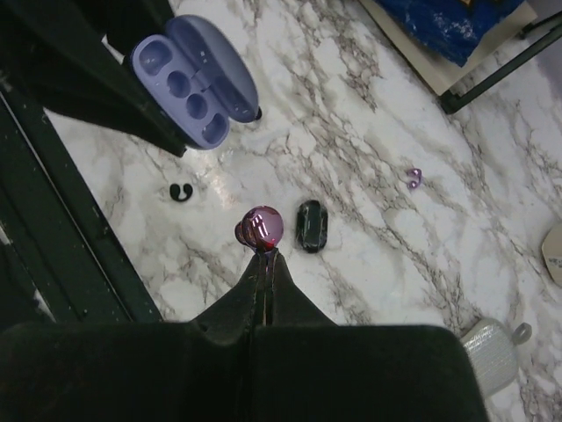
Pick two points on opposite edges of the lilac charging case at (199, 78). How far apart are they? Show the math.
Physical size ≈ 4.6 cm
Edge pixels: (162, 108), (235, 51)
Size in pixels = √((235 − 162)² + (108 − 51)²) = 93 px
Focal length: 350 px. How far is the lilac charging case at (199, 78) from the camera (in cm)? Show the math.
Depth = focal length × physical size ÷ size in pixels = 350 × 4.6 ÷ 93 = 17.3 cm
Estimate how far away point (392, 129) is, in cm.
49.2
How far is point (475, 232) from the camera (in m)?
0.500
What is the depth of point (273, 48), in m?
0.468
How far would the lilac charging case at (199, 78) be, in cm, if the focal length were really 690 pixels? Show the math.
Depth = focal length × physical size ÷ size in pixels = 690 × 4.6 ÷ 93 = 34.1 cm
